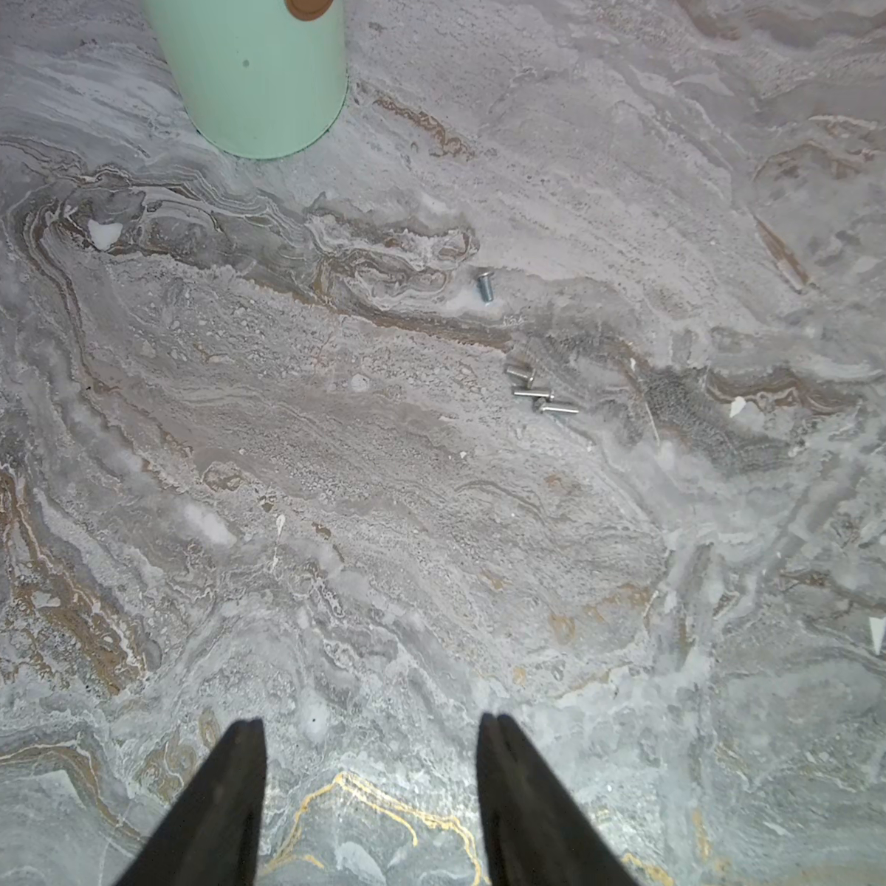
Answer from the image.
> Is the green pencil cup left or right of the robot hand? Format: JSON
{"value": "left"}
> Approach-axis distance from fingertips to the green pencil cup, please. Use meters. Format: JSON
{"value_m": 0.24}
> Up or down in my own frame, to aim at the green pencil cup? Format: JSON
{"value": "up"}
